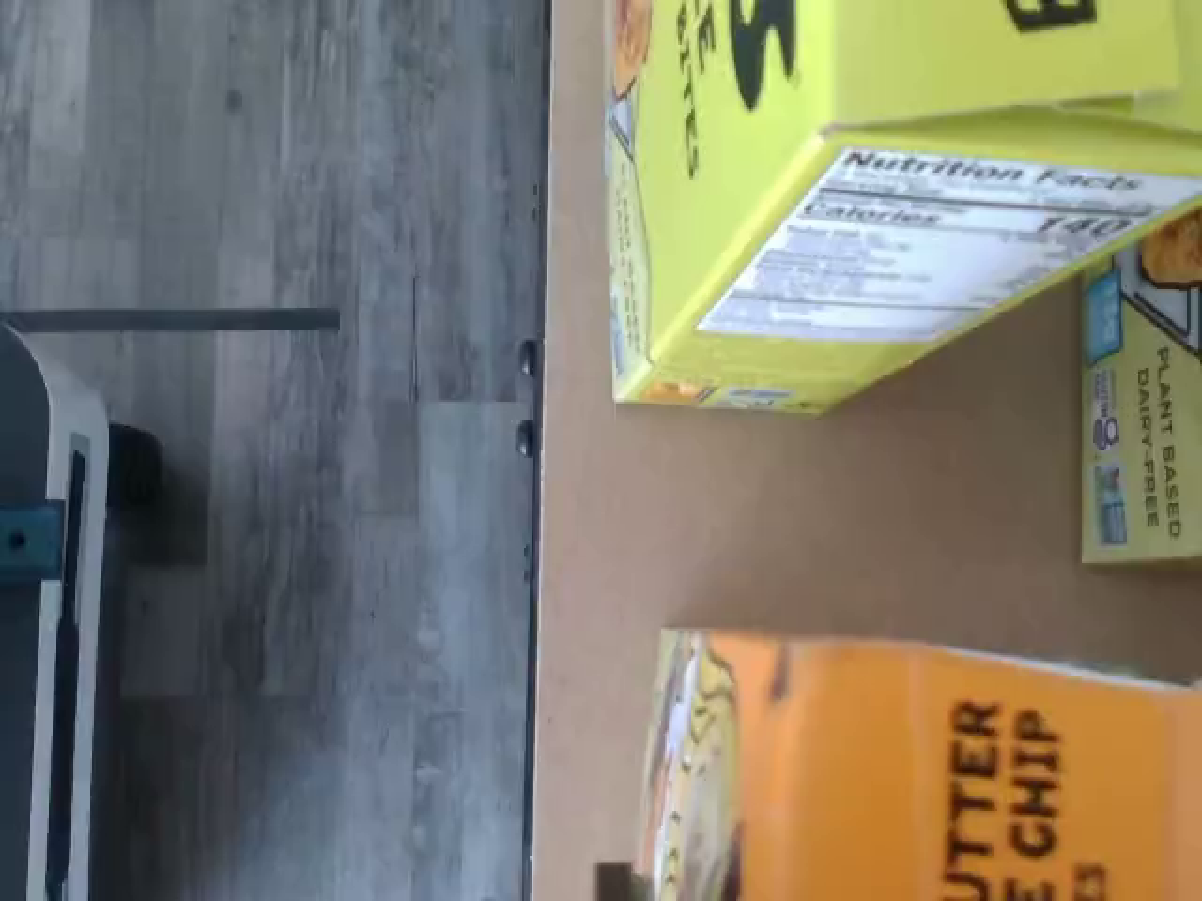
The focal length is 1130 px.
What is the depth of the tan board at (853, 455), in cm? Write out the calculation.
True span ≈ 12.4 cm
Opposite edges: (543, 450), (1077, 460)
Span in the image = sqrt((1077 - 543)^2 + (460 - 450)^2) = 534 px
Distance from the camera = focal length * true span / span in the image = 1130 * 12.4 / 534 = 26.2 cm
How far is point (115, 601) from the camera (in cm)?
93.7
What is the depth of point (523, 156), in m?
1.004
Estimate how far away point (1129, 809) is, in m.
0.103
